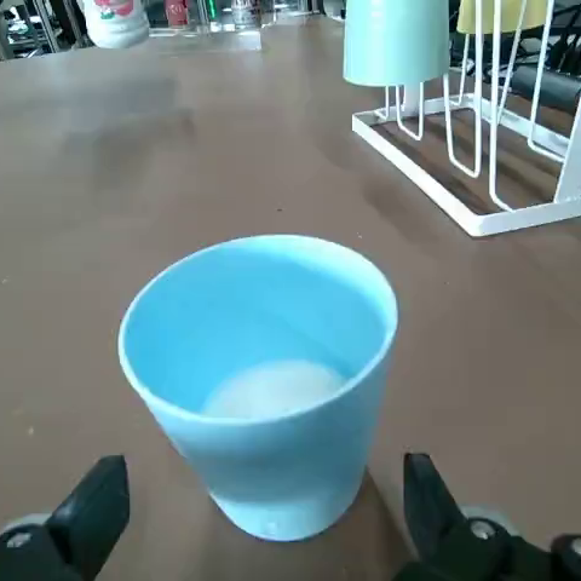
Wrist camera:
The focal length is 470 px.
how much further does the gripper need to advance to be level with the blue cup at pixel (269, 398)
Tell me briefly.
Close to 1.5 centimeters.
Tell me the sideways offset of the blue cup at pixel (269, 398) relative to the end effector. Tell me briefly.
It's 0.1 centimeters to the left.
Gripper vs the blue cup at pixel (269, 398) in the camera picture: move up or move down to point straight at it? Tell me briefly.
Head up to aim at the blue cup at pixel (269, 398).
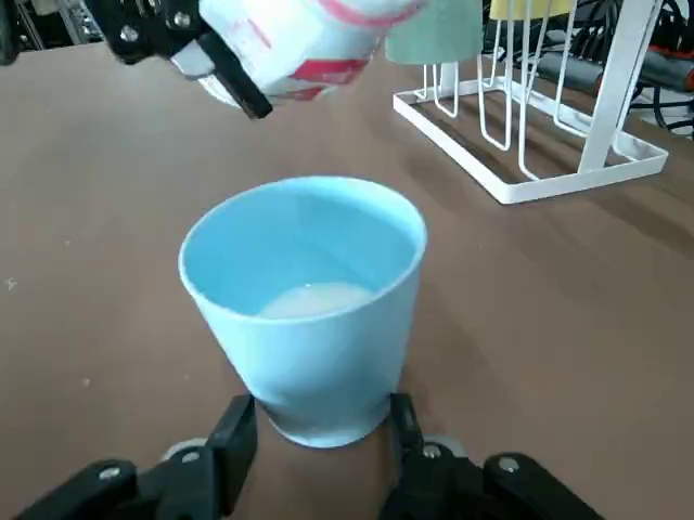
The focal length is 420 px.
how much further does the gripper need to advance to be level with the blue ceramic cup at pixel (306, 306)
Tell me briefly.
Close to 1.7 centimeters.
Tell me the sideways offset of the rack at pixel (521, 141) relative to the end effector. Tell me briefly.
It's 13.2 centimeters to the right.
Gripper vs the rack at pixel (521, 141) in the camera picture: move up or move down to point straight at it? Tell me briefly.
Head up to aim at the rack at pixel (521, 141).
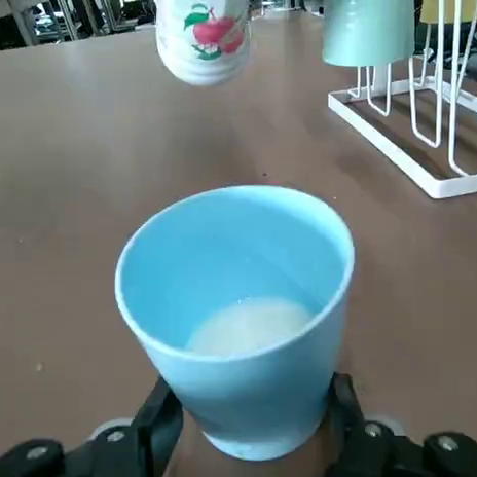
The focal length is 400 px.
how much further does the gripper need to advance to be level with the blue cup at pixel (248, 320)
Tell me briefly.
Close to 0.8 centimeters.
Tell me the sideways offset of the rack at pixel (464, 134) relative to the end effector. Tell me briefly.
It's 17.9 centimeters to the right.
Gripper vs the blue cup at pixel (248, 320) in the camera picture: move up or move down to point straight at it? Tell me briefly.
Head up to aim at the blue cup at pixel (248, 320).
